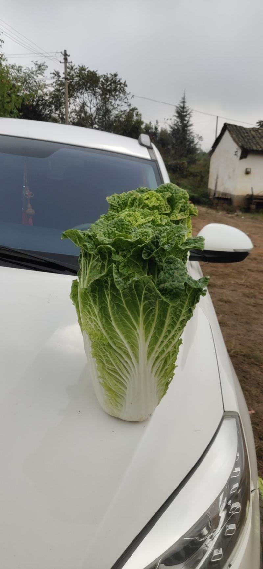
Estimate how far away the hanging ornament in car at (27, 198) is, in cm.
228.1
